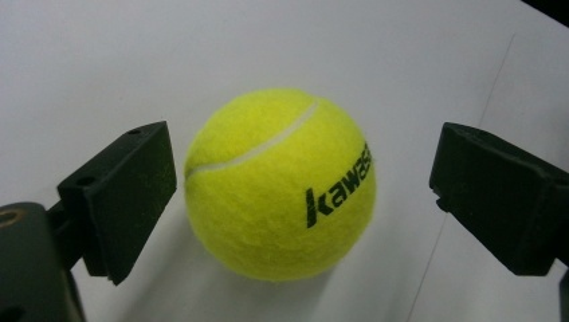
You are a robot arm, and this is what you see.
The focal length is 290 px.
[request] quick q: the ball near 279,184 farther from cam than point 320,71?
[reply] no
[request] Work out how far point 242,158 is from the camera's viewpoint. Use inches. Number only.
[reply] 3.0
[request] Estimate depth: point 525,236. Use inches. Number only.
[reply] 2.6
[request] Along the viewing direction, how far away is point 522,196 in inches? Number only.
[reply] 2.6
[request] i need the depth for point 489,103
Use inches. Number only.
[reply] 8.1
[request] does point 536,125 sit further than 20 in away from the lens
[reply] no
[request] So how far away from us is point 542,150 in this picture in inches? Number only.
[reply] 7.8
